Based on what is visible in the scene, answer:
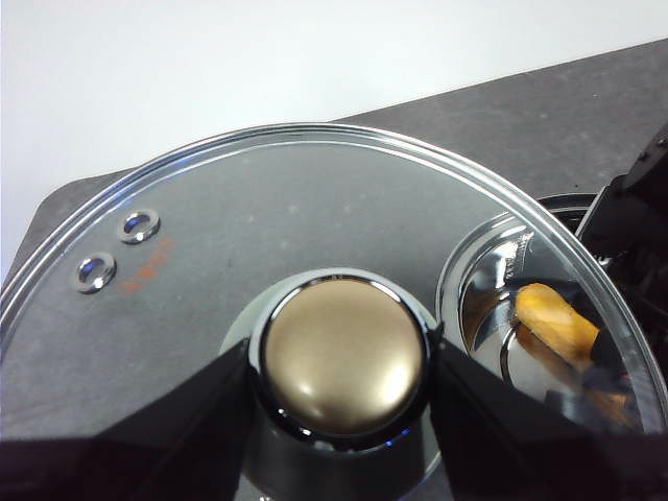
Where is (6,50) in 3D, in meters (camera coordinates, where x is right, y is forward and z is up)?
(-0.490, 0.690, 0.294)

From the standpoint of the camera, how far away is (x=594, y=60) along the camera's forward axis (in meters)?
0.836

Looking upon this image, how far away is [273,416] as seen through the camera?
0.101 m

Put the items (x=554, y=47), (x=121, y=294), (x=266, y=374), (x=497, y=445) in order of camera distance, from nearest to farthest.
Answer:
(x=497, y=445), (x=266, y=374), (x=121, y=294), (x=554, y=47)

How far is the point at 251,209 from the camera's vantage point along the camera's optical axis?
0.190 m

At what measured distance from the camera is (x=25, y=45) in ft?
2.265

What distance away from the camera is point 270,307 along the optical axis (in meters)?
0.112

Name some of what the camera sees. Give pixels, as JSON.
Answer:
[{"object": "lid", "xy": [210, 240]}]

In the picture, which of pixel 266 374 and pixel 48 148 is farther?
pixel 48 148

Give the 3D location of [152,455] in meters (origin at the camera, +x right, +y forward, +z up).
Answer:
(-0.028, 0.071, -0.031)

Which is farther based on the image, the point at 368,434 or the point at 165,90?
the point at 165,90

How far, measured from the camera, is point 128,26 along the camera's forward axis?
0.692m

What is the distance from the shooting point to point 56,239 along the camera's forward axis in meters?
0.175

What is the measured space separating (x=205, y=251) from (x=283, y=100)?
67.1 centimetres

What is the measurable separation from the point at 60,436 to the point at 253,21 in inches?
26.94

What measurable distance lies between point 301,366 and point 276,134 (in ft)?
0.400

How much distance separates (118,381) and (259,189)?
8.7 centimetres

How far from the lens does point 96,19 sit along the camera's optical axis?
68.0 centimetres
